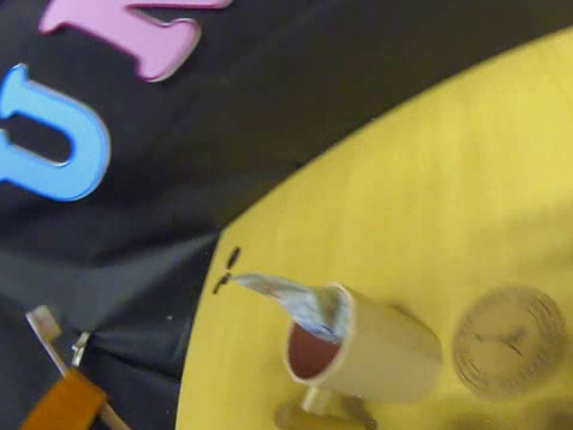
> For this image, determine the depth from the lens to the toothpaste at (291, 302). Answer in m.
Approx. 0.231m
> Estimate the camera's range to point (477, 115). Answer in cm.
Approx. 41.2cm
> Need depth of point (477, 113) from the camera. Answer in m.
Approx. 0.415m
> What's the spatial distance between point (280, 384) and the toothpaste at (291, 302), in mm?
Approx. 257mm
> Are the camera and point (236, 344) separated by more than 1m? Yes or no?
No
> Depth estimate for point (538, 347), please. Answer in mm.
Approx. 196mm
